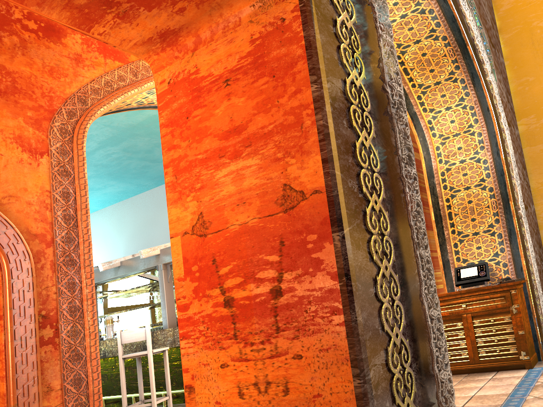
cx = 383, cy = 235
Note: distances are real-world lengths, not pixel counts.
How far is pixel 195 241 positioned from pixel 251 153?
57cm

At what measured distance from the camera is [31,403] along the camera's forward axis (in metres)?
3.51

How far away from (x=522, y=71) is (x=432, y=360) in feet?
23.0

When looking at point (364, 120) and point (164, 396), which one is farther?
point (164, 396)

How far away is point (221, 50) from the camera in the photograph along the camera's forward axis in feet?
7.87

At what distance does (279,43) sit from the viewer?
7.29 ft

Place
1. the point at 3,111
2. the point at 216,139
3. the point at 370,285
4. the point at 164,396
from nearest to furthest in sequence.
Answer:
the point at 370,285
the point at 216,139
the point at 3,111
the point at 164,396

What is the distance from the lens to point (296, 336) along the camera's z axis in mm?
2084

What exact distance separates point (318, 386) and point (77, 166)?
360 centimetres

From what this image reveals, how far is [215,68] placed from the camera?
7.93ft

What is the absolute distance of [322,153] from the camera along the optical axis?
207 cm

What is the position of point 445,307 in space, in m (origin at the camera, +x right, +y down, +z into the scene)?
(0.86, 0.92, 5.85)

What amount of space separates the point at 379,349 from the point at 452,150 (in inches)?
186

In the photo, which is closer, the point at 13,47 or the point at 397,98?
the point at 397,98

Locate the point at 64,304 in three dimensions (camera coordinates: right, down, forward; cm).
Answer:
(-271, 59, 388)

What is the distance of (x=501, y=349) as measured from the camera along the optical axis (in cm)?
552

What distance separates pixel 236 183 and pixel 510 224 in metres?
4.40

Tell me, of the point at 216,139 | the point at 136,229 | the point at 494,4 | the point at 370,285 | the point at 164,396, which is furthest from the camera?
the point at 136,229

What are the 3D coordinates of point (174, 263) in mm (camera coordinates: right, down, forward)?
(-1137, 154, 2495)

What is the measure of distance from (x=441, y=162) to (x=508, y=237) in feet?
4.75

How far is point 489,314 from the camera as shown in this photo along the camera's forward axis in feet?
18.5

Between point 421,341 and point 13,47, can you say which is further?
point 13,47

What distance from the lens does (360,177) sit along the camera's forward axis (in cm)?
223
